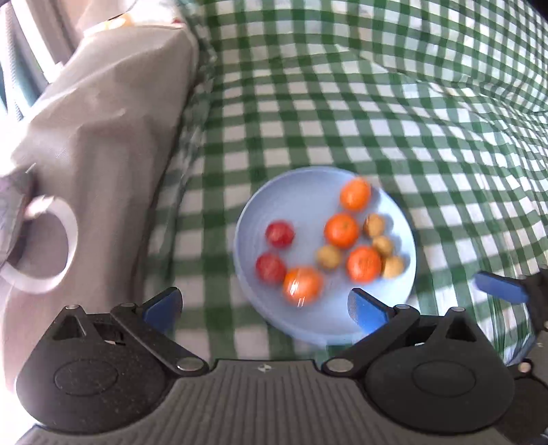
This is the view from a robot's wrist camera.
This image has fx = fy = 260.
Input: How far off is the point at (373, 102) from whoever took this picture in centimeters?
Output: 39.7 centimetres
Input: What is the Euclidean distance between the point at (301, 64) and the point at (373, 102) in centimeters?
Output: 16.5 centimetres
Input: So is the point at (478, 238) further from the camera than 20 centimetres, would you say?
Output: Yes
